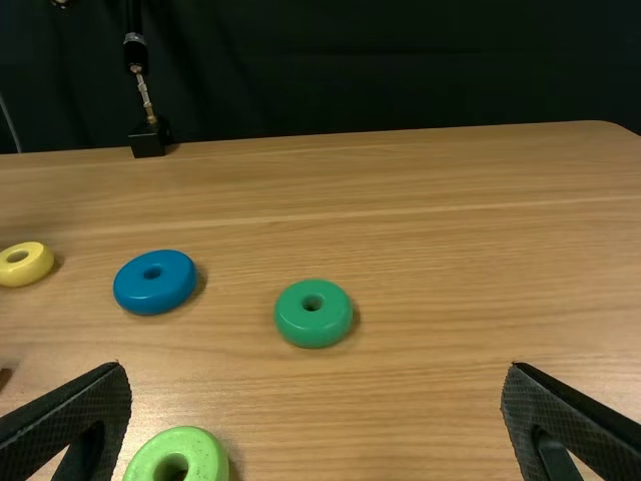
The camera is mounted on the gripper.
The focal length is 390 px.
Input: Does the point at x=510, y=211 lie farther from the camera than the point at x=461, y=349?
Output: yes
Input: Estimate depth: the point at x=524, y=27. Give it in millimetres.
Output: 604
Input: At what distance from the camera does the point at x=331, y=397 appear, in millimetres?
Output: 247
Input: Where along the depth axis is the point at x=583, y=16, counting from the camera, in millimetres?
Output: 592
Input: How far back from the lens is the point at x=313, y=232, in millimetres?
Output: 392
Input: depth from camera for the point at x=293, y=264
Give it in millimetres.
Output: 355
